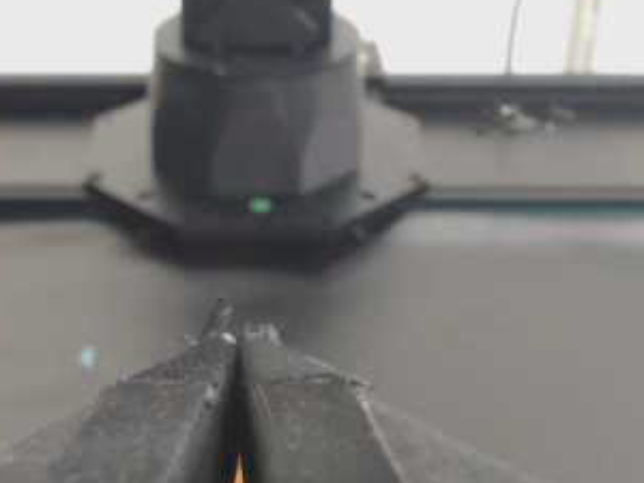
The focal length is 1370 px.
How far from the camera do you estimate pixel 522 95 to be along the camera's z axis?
3.258 ft

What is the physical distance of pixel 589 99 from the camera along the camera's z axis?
99.1 centimetres

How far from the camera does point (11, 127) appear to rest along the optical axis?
0.94m

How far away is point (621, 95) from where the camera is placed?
3.252 feet

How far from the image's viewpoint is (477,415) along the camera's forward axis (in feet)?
0.41

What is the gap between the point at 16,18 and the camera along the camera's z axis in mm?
1159

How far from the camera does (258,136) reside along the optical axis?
78.1 centimetres

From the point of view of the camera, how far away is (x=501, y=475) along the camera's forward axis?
0.401 feet

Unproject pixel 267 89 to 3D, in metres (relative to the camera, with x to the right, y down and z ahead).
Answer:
(-0.030, -0.085, 0.763)

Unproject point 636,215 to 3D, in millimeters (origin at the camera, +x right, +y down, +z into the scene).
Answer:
(192, -16, 845)

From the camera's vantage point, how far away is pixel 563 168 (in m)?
0.90

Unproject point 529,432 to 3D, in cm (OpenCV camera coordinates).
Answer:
(1.8, 1.7, 12.0)
